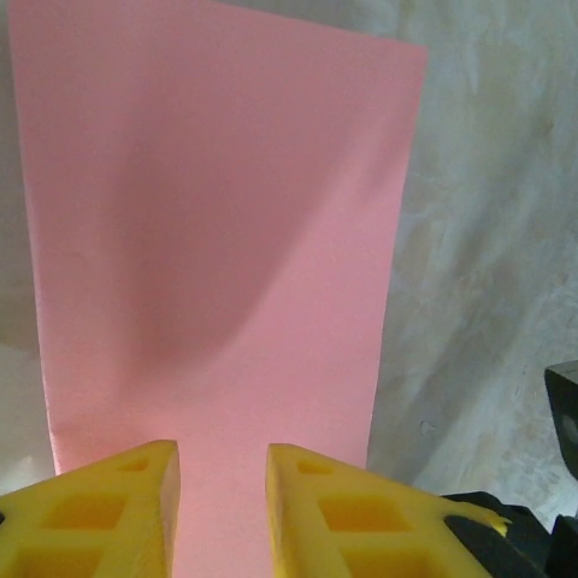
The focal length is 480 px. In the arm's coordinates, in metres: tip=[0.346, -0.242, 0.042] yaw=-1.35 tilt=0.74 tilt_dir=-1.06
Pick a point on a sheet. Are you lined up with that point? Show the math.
Sheet: pixel (216, 241)
Spot straight below the gripper: (146, 411)
Gap right in the picture ≈ 0.021 m
Gap up in the picture ≈ 0.039 m
Picture right, in the arm's axes = (cos(yaw), sin(yaw)) = (cos(-1.35), sin(-1.35)) = (0.219, -0.976)
Picture up, in the arm's axes = (-sin(yaw), cos(yaw)) = (0.976, 0.219)
Move = gap right * picture right + gap up * picture up = 0.021 * (0.219, -0.976) + 0.039 * (0.976, 0.219) = (0.043, -0.012) m
New position = tip + move = (0.346, -0.242) + (0.043, -0.012) = (0.389, -0.254) m
Distance to move = sqrt(0.043^2 + (-0.012)^2) = 0.045 m
Lined up (within 0.02 m)? 0.045 >= 0.02, so no
